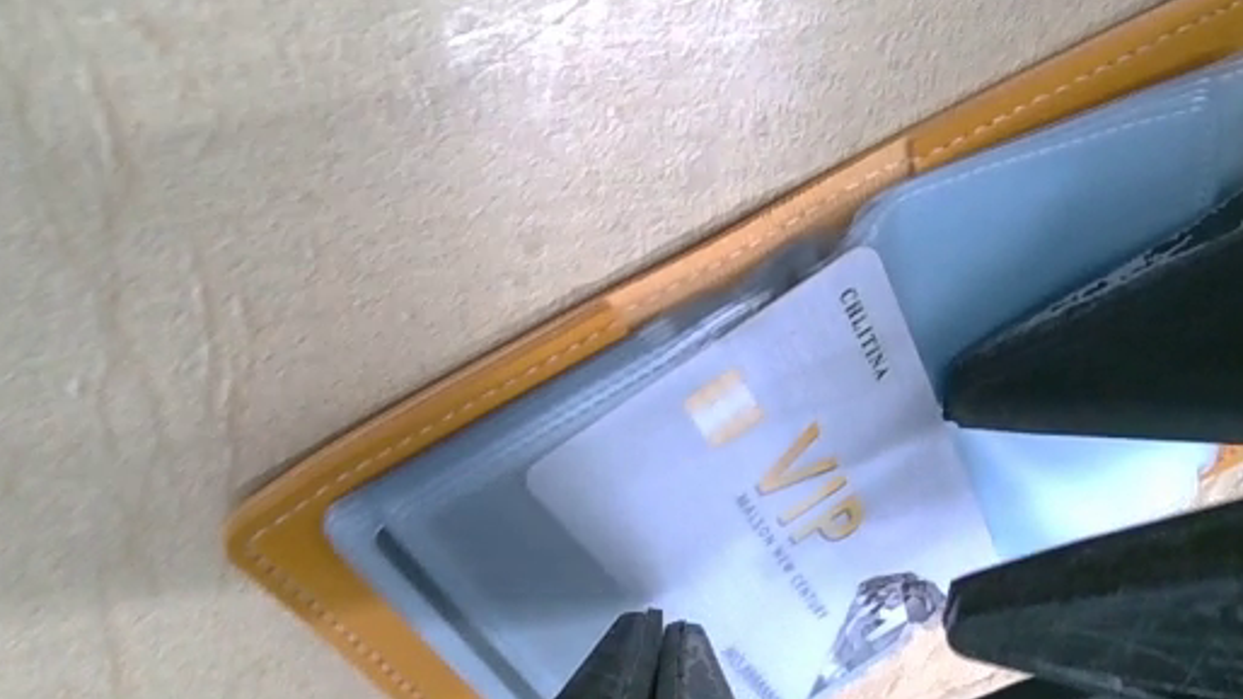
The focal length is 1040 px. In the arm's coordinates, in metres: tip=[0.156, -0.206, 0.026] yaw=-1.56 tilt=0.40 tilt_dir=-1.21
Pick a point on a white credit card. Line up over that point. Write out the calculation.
White credit card: pixel (762, 487)
Where the gripper would land: (634, 578)
Offset right in the picture ≈ 0.020 m
Offset up in the picture ≈ 0.012 m
Picture right, in the arm's axes = (cos(yaw), sin(yaw)) = (cos(-1.56), sin(-1.56)) = (0.011, -1.000)
Picture up, in the arm's axes = (-sin(yaw), cos(yaw)) = (1.000, 0.011)
Move = offset right × picture right + offset up × picture up = 0.020 × (0.011, -1.000) + 0.012 × (1.000, 0.011) = (0.012, -0.020) m
Goal = tip + move = (0.156, -0.206) + (0.012, -0.020) = (0.168, -0.226) m
Length of the move = √(0.012² + (-0.020)²) = 0.023 m
Lined up to begin with (within 0.02 m)? 0.023 ≥ 0.02, so no
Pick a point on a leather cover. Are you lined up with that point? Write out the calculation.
Leather cover: pixel (1224, 20)
Where the gripper would land: (634, 578)
Offset right in the picture ≈ 0.087 m
Offset up in the picture ≈ 0.071 m
Picture right, in the arm's axes = (cos(yaw), sin(yaw)) = (cos(-1.56), sin(-1.56)) = (0.011, -1.000)
Picture up, in the arm's axes = (-sin(yaw), cos(yaw)) = (1.000, 0.011)
Move = offset right × picture right + offset up × picture up = 0.087 × (0.011, -1.000) + 0.071 × (1.000, 0.011) = (0.072, -0.086) m
Goal = tip + move = (0.156, -0.206) + (0.072, -0.086) = (0.228, -0.292) m
Length of the move = √(0.072² + (-0.086)²) = 0.112 m
Lined up (within 0.02 m)? 0.112 ≥ 0.02, so no
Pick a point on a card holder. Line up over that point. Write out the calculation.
Card holder: pixel (334, 547)
Where the gripper would land: (634, 578)
Offset right in the picture ≈ -0.040 m
Offset up in the picture ≈ 0.017 m
Picture right, in the arm's axes = (cos(yaw), sin(yaw)) = (cos(-1.56), sin(-1.56)) = (0.011, -1.000)
Picture up, in the arm's axes = (-sin(yaw), cos(yaw)) = (1.000, 0.011)
Move = offset right × picture right + offset up × picture up = -0.040 × (0.011, -1.000) + 0.017 × (1.000, 0.011) = (0.017, 0.040) m
Goal = tip + move = (0.156, -0.206) + (0.017, 0.040) = (0.173, -0.166) m
Length of the move = √(0.017² + 0.040²) = 0.043 m
Lined up to begin with (within 0.02 m)? 0.043 ≥ 0.02, so no
